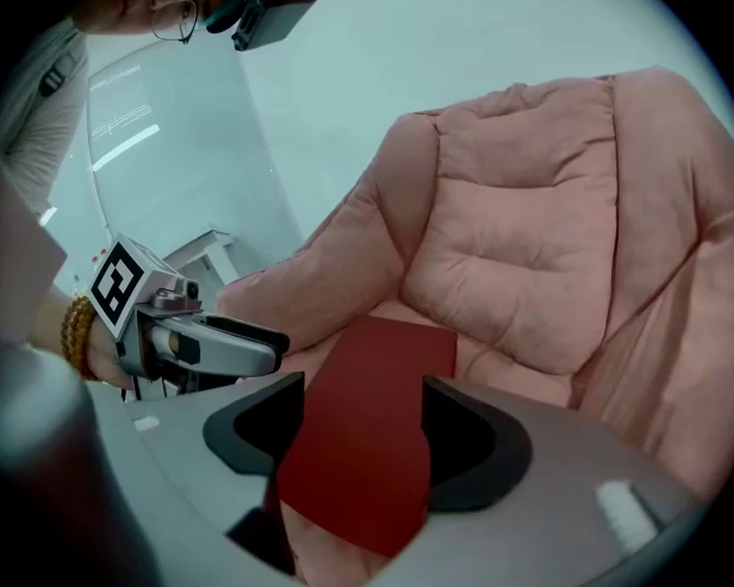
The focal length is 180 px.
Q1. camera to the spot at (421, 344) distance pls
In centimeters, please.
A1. 24.8 centimeters

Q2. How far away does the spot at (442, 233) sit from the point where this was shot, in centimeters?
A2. 33.8 centimeters

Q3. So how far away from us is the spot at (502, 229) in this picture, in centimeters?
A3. 26.0 centimeters

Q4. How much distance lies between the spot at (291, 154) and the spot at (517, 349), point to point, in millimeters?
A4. 1426 millimeters

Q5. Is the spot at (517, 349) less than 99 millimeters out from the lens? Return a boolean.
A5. False

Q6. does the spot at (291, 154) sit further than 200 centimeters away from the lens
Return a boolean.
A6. False

